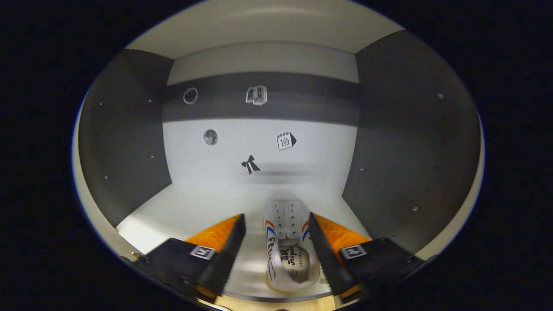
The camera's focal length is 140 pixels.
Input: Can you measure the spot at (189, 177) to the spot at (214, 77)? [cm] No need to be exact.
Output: 30
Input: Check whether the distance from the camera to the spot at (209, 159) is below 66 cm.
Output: Yes
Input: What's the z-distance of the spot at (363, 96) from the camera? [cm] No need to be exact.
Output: 23
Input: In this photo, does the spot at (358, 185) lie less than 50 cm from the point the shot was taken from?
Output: Yes
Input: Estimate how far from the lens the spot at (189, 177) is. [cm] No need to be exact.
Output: 32
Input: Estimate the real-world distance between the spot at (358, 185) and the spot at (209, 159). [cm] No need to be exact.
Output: 36
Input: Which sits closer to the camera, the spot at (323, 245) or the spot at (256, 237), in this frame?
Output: spot at (323, 245)
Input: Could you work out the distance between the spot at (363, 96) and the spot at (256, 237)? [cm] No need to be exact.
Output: 39
